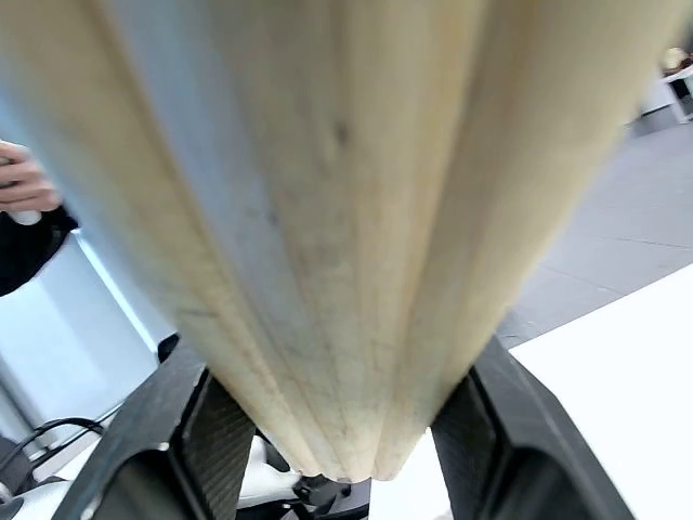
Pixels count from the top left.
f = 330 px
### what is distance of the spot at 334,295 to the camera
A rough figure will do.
43 millimetres

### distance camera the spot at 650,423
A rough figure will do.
368 millimetres

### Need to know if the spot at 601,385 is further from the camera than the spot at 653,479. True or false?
True

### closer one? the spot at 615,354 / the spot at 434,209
The spot at 434,209

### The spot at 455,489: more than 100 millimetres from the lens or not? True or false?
False

